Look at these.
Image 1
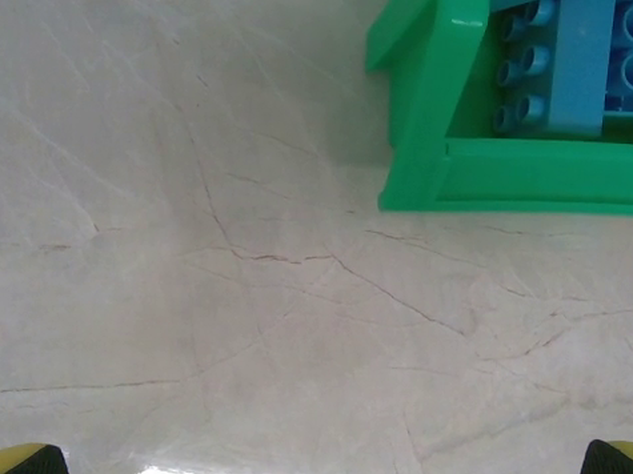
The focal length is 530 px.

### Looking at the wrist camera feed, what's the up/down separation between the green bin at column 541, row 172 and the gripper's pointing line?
Around 31 mm up, I think.

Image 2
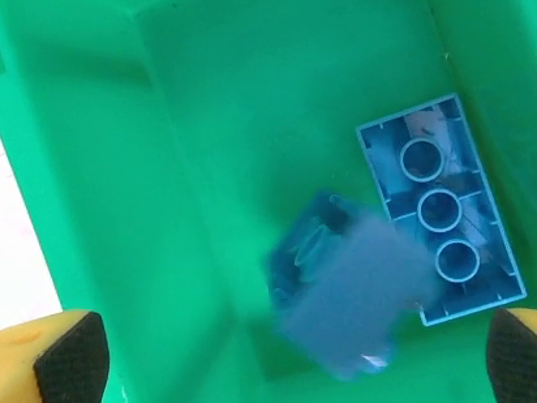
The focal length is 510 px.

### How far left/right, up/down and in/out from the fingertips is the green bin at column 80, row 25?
The green bin at column 80, row 25 is 59 mm to the left, 40 mm up and 74 mm forward.

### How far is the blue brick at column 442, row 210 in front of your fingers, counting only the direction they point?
61 mm.

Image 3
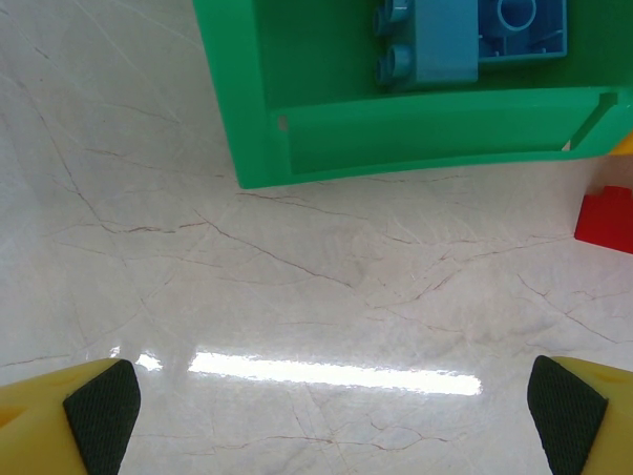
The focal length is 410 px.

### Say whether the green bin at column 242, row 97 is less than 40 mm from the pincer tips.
No.

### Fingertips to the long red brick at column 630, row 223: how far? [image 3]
roughly 127 mm

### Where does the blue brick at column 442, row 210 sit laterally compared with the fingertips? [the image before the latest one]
I'd say 45 mm to the right.

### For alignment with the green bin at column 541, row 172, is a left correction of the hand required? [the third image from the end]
No.

